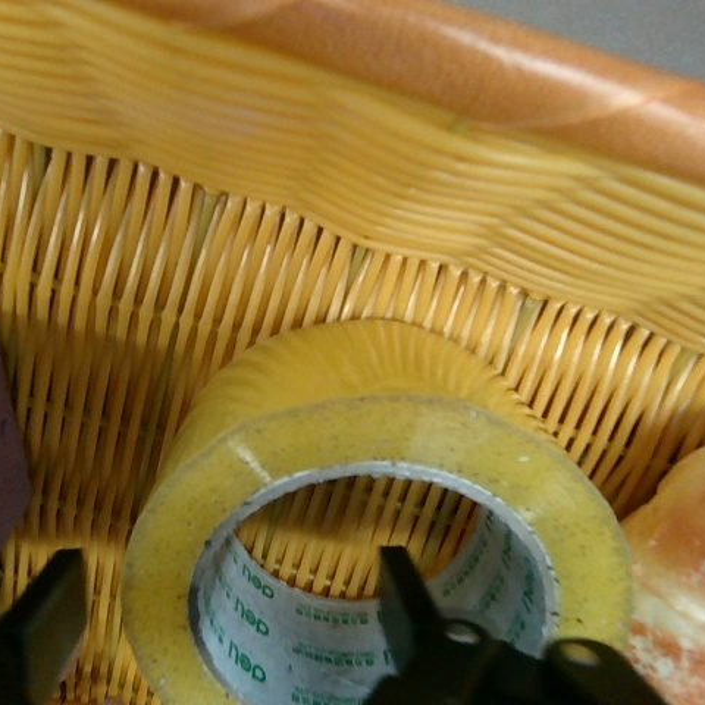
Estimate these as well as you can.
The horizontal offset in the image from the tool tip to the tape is 0.028 m to the right.
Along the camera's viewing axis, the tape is 0.109 m out.
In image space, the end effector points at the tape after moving up.
